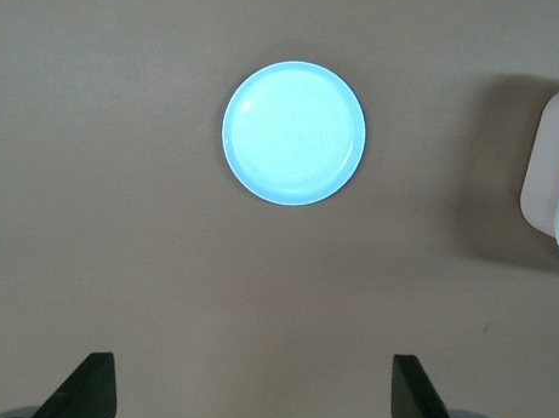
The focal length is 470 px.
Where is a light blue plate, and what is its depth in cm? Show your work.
Position in the image: (294, 132)
Endpoints: (294, 61), (294, 205)
Size in pixels = 205 - 61 = 144 px
True size ≈ 18.6 cm
Depth = focal length · true size / size in pixels = 470 · 18.6 / 144 = 60.7 cm
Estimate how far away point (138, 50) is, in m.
0.608
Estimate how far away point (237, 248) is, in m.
0.653
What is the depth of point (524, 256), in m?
0.659
